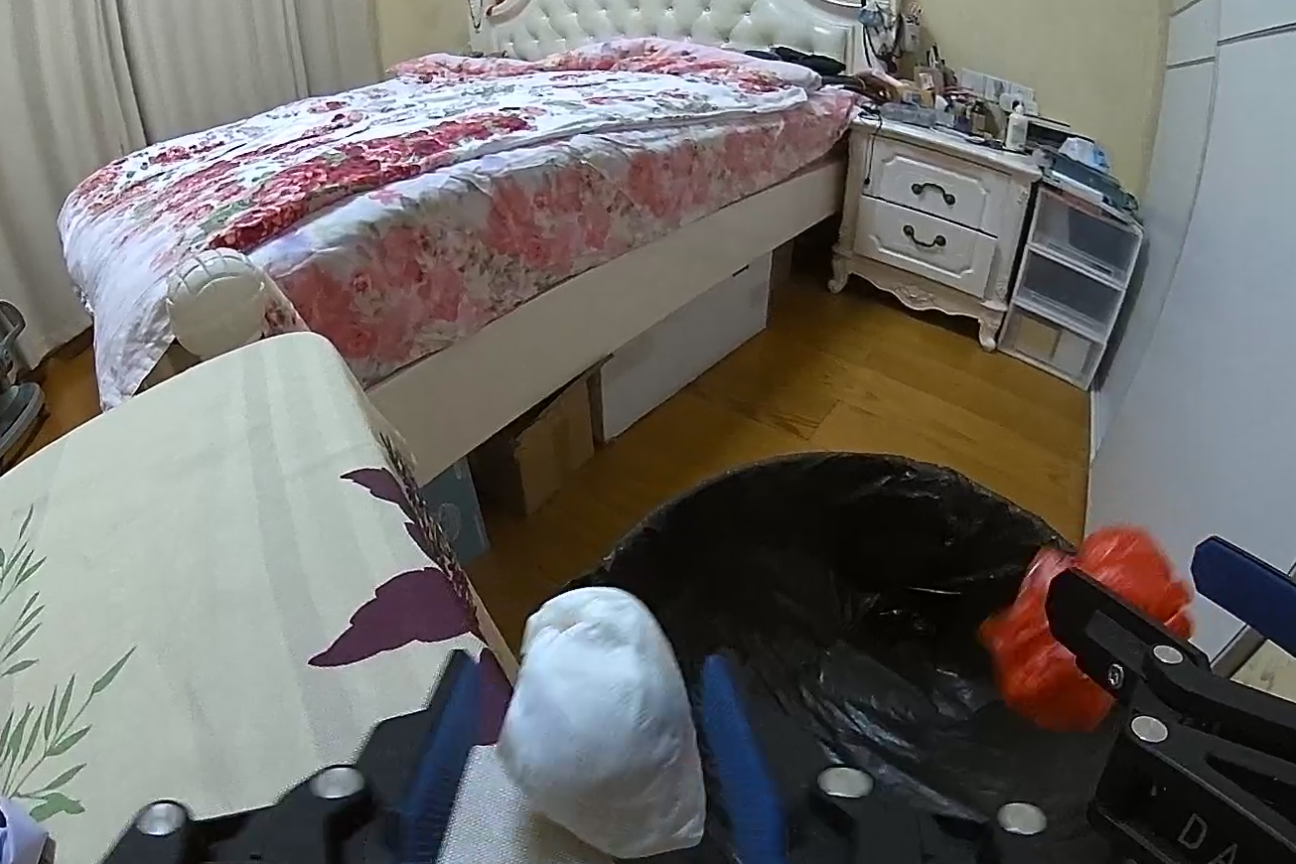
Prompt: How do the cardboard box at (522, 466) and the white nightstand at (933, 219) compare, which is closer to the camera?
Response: the cardboard box

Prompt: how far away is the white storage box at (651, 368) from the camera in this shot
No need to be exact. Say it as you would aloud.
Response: one hundred eighteen centimetres

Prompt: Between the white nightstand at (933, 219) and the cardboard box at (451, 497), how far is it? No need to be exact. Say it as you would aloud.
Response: one hundred forty-two centimetres

